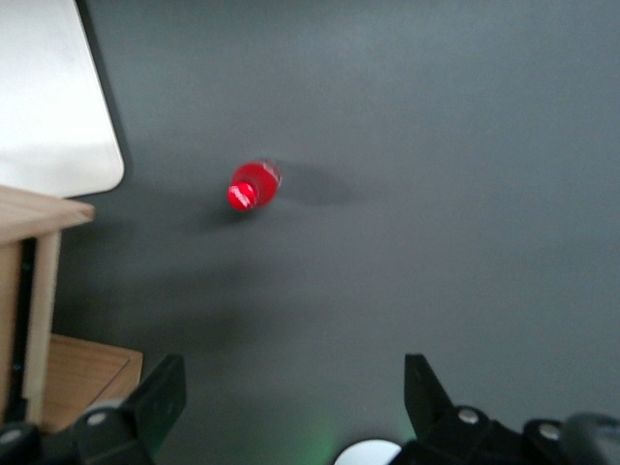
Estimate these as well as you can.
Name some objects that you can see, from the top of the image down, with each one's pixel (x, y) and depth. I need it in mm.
- white rectangular board: [57, 138], 509 mm
- red bottle: [256, 183], 398 mm

